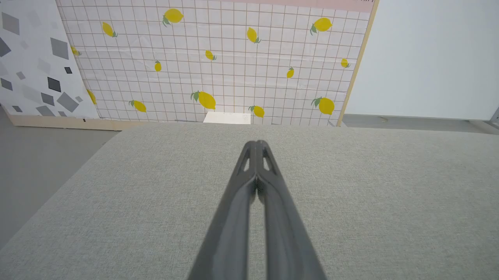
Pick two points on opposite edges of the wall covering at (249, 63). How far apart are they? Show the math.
Actual size ≈ 126.7 cm
Endpoints: (77, 63), (356, 63)
Apparent size = 356 − 77 = 279 px
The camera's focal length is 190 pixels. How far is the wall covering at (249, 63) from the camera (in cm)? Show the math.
Depth = focal length × actual size ÷ apparent size = 190 × 126.7 ÷ 279 = 86.3 cm
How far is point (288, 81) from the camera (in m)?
0.897
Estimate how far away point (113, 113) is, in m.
1.003
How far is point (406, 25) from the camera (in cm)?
90.6
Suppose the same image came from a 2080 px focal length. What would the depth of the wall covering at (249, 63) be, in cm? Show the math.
Depth = focal length × actual size ÷ apparent size = 2080 × 126.7 ÷ 279 = 944.6 cm
